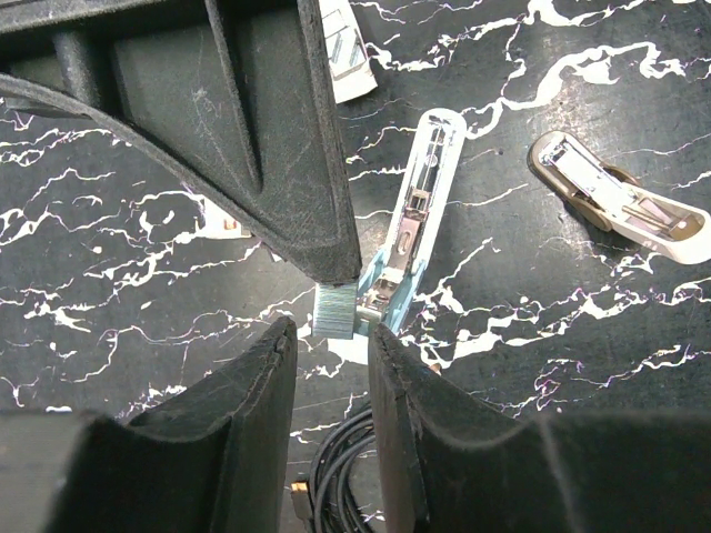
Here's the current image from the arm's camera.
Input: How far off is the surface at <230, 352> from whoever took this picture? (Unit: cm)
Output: 34.5
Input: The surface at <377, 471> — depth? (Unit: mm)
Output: 327
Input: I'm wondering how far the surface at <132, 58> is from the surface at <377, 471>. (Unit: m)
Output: 0.291
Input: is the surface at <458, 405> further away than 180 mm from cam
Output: No
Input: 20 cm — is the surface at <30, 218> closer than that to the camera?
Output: No
